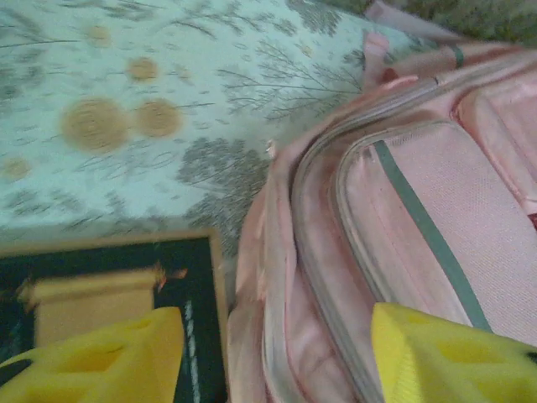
(1) Is the backpack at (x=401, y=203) less than 0.1 meters from where the fingers end? Answer yes or no.
Solution: no
